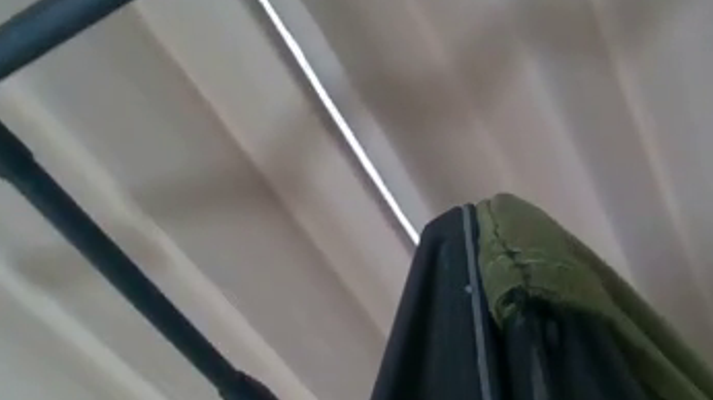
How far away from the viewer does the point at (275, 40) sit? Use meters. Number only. 0.625
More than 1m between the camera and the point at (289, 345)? Nope.
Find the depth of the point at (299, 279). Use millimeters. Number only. 816
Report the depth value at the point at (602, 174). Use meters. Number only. 0.698
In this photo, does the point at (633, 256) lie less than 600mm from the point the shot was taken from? Nope.
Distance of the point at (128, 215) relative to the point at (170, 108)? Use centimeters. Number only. 12.3
